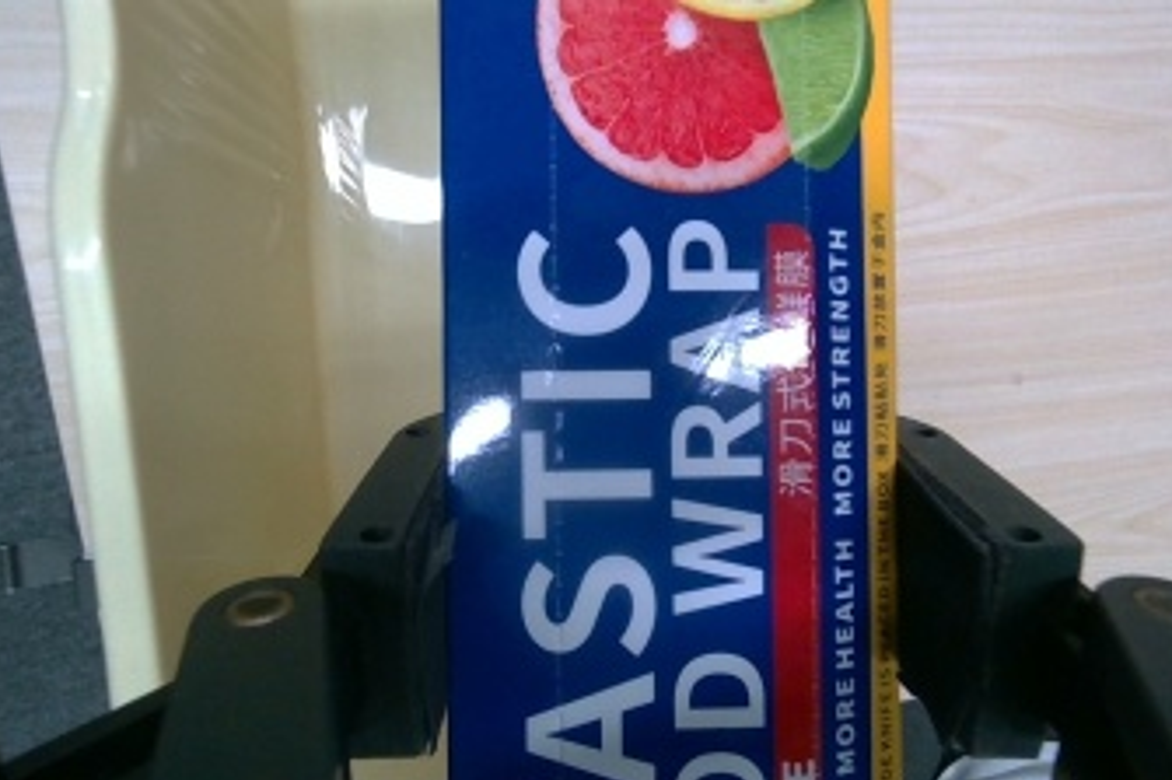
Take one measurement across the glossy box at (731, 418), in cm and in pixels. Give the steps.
True size ≈ 5.1 cm
Endpoints: (446, 422), (893, 416)
Size in the image = √((893 − 446)² + (422 − 416)²) = 447 px
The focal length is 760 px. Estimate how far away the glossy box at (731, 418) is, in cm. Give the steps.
Distance from the camera = focal length × true size ÷ size in the image = 760 × 5.1 ÷ 447 = 8.7 cm
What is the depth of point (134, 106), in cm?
15.6
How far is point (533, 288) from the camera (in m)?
0.084
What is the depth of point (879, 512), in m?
0.085
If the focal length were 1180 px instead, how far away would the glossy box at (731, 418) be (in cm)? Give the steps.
Distance from the camera = focal length × true size ÷ size in the image = 1180 × 5.1 ÷ 447 = 13.5 cm
